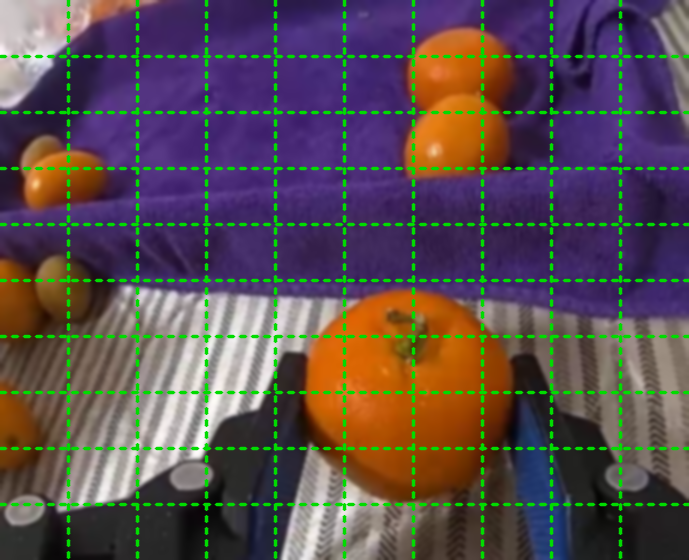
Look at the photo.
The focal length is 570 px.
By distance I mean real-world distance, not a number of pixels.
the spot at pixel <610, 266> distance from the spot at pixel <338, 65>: 177 millimetres
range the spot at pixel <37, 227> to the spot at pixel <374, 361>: 163 millimetres
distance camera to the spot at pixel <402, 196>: 140 millimetres
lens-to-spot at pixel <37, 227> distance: 199 millimetres
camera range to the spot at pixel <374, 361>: 101 millimetres
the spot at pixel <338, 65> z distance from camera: 260 millimetres
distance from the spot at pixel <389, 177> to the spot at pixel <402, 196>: 55 millimetres
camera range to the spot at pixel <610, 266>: 132 millimetres
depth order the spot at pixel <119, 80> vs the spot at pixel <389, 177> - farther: the spot at pixel <119, 80>
